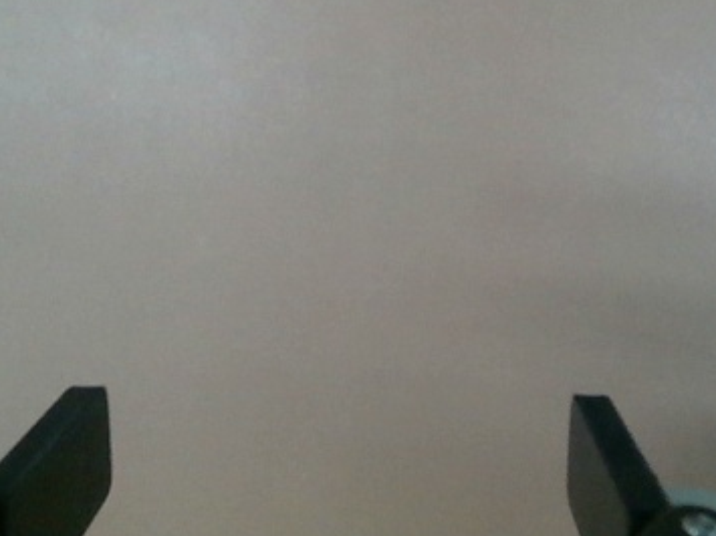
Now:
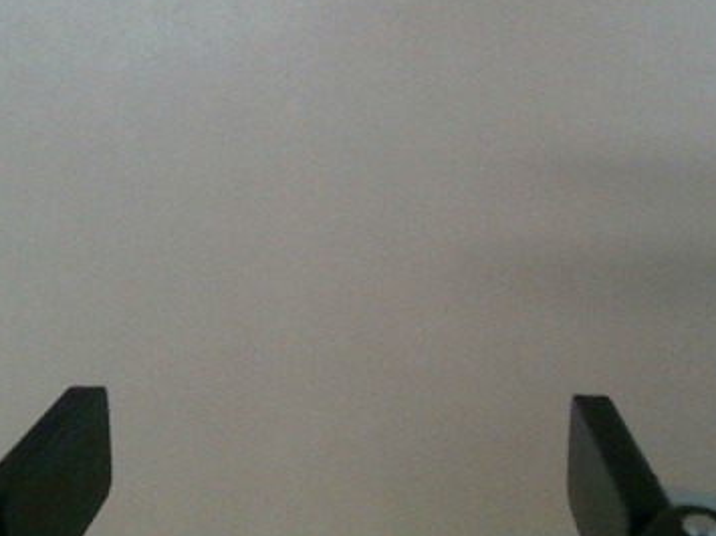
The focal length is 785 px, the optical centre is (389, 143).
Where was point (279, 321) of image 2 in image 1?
[167, 456]
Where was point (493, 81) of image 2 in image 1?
[397, 236]
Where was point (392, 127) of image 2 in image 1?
[295, 273]
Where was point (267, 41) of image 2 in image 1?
[180, 178]
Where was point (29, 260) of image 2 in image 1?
out of view
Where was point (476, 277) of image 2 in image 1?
[367, 428]
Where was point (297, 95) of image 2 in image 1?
[205, 234]
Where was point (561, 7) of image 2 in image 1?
[469, 170]
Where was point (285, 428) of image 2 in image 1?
out of view
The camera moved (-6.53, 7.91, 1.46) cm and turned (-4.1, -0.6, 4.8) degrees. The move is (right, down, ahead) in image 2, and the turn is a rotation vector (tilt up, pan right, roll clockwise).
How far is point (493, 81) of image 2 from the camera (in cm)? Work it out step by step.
Match in image 1: (397, 236)
Lens distortion: small
Corrected for the turn = (397, 236) rotated by (4.1, 0.6, -4.8) degrees = (411, 178)
Disparity in y = 178 - 81 = 97 px
Pixels from centre = 178 - 143 = 35 px
Depth = (focal length · move down - pixels from centre · move ahead) / disparity = (785 · 7.91 - 35 · 1.46) / 97 = (6209.35 - 51.1) / 97 = 6158.25 / 97 = 63.5 cm
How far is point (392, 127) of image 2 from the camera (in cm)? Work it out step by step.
Match in image 1: (295, 273)
Lens distortion: small
Corrected for the turn = (295, 273) rotated by (4.1, 0.6, -4.8) degrees = (313, 223)
Disparity in y = 223 - 127 = 96 px
Pixels from centre = 223 - 143 = 80 px
Depth = (focal length · move down - pixels from centre · move ahead) / disparity = (785 · 7.91 - 80 · 1.46) / 96 = (6209.35 - 116.8) / 96 = 6092.55 / 96 = 63.5 cm
